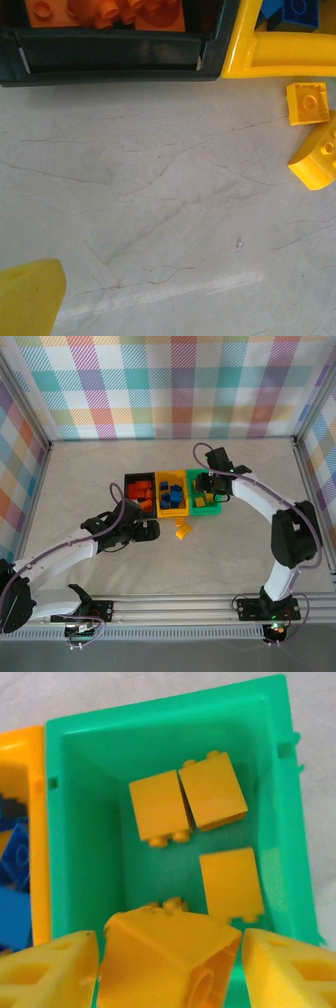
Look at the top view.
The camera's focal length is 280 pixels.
To line the gripper up with the yellow bin @ [308, 52], it should move seven centimetres to the right and six centimetres up.
Only counting the approach direction, the yellow bin @ [308, 52] is forward of the fingertip plane by thirteen centimetres.
